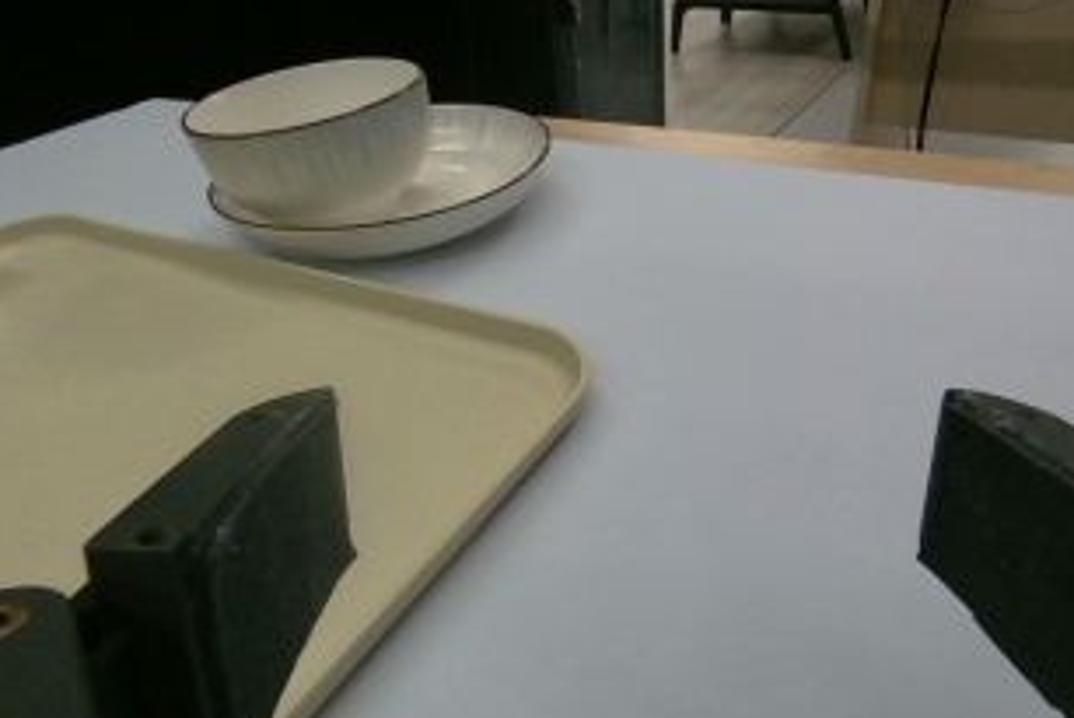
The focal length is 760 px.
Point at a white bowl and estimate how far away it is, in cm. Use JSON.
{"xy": [309, 138], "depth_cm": 32.9}
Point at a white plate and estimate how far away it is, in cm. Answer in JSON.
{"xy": [488, 141], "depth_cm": 43.4}
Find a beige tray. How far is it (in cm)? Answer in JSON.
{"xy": [117, 334], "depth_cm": 33.7}
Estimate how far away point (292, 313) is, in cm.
33.7
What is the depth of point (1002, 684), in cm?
16.9
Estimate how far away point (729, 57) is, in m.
3.086
